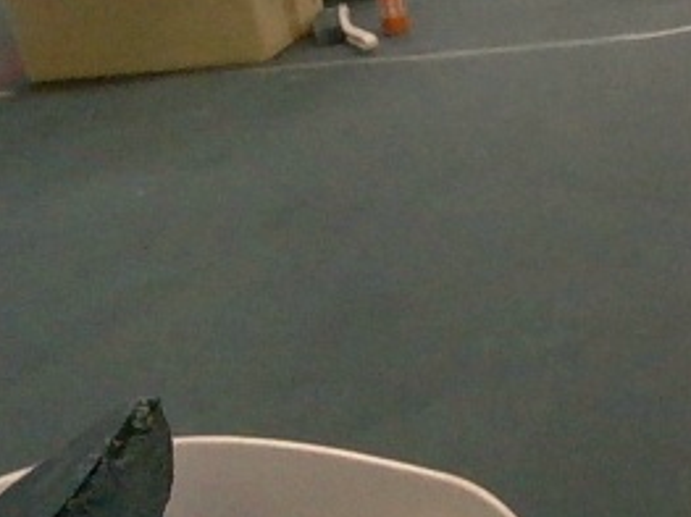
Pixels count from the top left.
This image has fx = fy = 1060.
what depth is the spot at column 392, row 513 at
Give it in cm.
31.4 cm
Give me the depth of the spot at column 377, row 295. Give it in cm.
87.4 cm
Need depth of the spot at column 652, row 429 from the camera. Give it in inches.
24.6 in
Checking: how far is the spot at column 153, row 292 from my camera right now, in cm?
97.2 cm
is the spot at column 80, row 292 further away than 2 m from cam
no
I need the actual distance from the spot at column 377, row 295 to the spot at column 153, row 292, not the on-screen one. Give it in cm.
21.8 cm
